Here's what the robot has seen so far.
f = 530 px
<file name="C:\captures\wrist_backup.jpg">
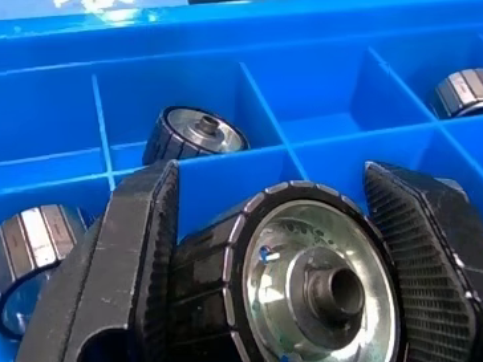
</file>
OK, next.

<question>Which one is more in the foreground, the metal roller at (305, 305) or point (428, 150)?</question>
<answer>the metal roller at (305, 305)</answer>
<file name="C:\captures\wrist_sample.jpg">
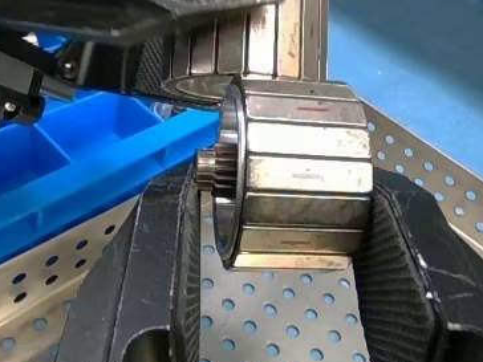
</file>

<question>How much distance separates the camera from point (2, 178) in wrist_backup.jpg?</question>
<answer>17.1 centimeters</answer>
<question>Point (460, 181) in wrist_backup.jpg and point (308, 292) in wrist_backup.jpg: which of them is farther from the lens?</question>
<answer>point (460, 181) in wrist_backup.jpg</answer>
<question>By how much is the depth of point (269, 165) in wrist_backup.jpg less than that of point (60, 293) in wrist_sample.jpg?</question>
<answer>8.4 centimeters</answer>
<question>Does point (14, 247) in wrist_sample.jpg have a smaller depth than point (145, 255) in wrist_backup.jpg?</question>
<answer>no</answer>
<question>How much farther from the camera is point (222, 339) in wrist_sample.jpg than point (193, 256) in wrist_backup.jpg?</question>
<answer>15.6 centimeters</answer>
